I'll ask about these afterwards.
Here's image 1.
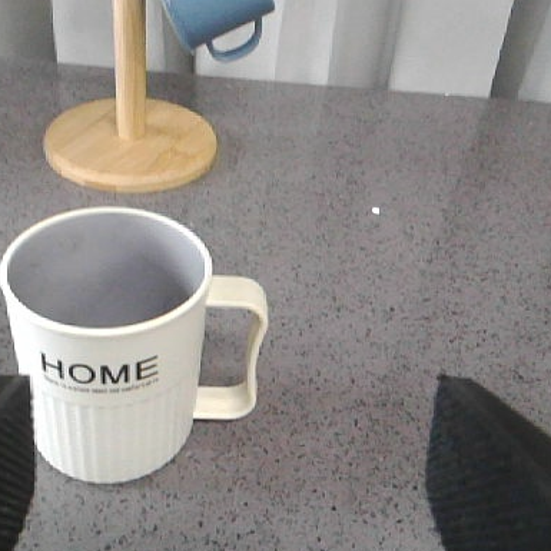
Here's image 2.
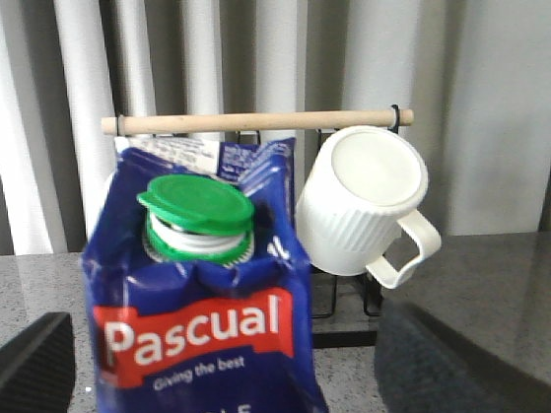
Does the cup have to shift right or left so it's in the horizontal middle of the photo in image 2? Left.
